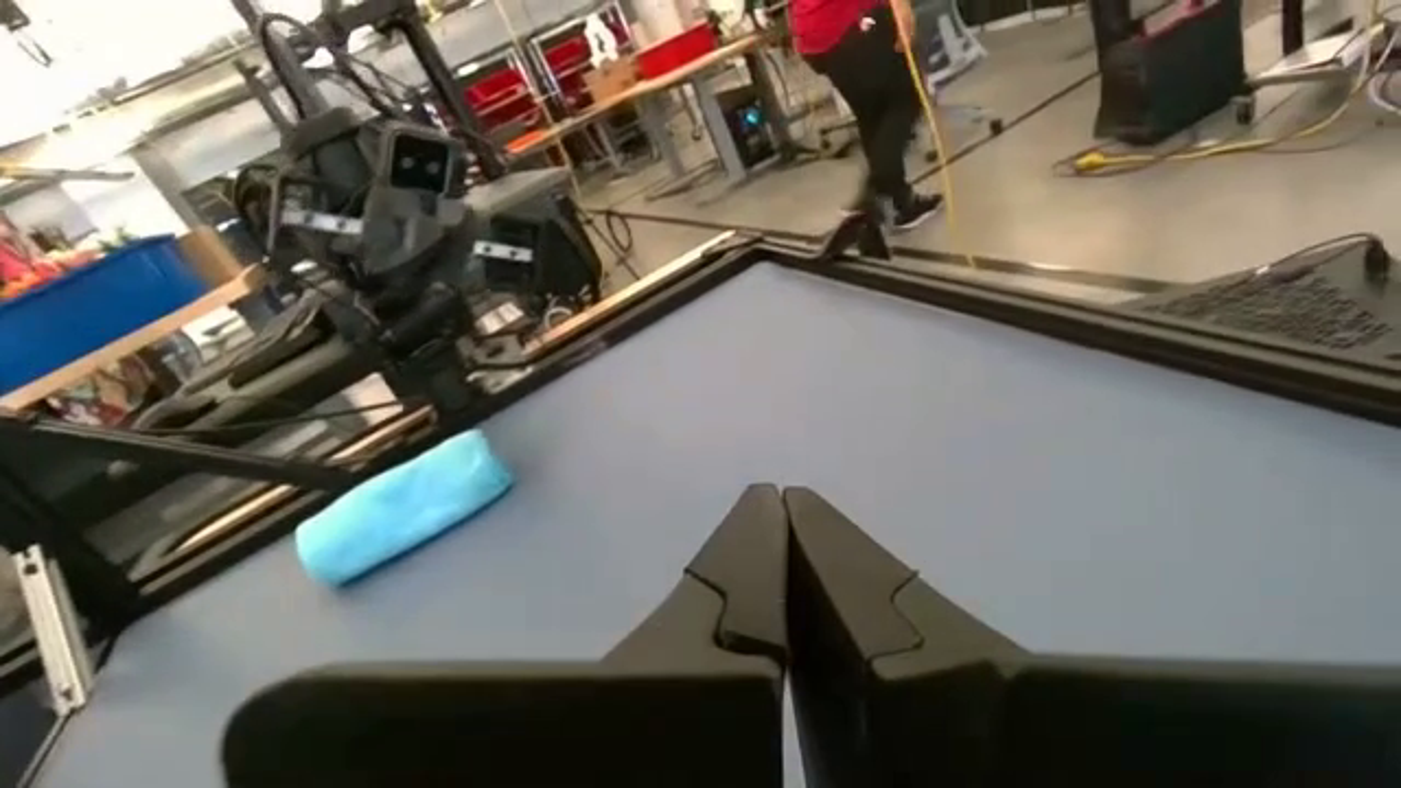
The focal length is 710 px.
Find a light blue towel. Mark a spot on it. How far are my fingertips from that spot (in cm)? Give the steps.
Where the fingertips would meet: at (773, 519), depth ≈ 10.9 cm
Light blue towel: at (441, 489), depth ≈ 53.0 cm
Ahead = object depth − fingertip depth = 53.0 − 10.9 = 42.1 cm
Right of the fingertips ≈ -20.7 cm
Down from the fingertips ≈ 5.0 cm
Total distance = √(ahead² + right² + down²) = √(42.1² + (-20.7)² + 5.0²) = 47.2 cm
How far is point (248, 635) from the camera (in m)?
0.508
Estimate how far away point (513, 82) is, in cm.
389.0
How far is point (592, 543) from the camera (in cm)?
46.0
